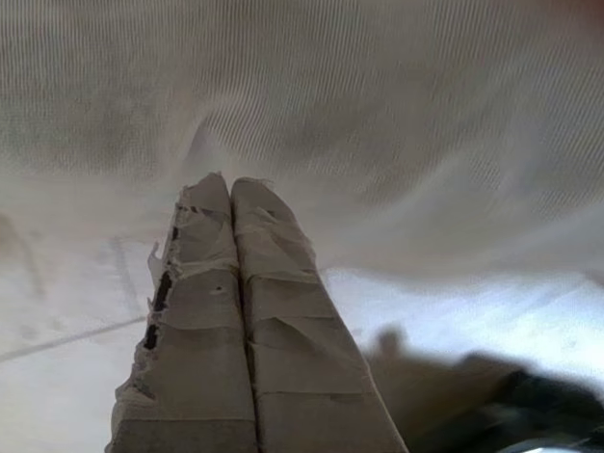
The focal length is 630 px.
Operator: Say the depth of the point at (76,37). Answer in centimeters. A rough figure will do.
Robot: 12 centimeters
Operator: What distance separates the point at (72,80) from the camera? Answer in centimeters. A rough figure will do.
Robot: 13 centimeters
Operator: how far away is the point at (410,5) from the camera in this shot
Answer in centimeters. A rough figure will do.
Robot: 13 centimeters
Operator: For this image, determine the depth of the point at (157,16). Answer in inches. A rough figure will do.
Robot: 5 inches
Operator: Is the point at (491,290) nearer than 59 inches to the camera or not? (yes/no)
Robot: yes
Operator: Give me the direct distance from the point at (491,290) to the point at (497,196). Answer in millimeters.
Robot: 494 millimeters
